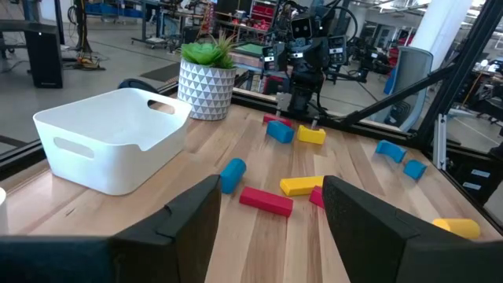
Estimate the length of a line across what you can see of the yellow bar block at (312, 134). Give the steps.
True size ≈ 6.6 cm
Edges: (297, 132), (324, 137)
Apparent size = √((324 − 297)² + (137 − 132)²) = 27 px
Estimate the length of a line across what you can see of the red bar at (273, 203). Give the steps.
True size ≈ 7.5 cm
Edges: (241, 194), (292, 209)
Apparent size = √((292 − 241)² + (209 − 194)²) = 53 px
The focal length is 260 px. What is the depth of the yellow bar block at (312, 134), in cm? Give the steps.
Depth = focal length × true size / apparent size = 260 × 6.6 / 27 = 63.6 cm
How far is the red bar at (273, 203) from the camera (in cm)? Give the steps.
Depth = focal length × true size / apparent size = 260 × 7.5 / 53 = 36.8 cm
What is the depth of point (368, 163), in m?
0.576
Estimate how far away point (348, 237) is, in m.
0.086
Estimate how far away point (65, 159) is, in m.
0.321
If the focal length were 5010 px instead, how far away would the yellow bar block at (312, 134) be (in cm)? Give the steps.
Depth = focal length × true size / apparent size = 5010 × 6.6 / 27 = 1224.7 cm
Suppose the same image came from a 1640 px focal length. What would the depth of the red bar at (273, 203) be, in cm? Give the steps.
Depth = focal length × true size / apparent size = 1640 × 7.5 / 53 = 232.1 cm
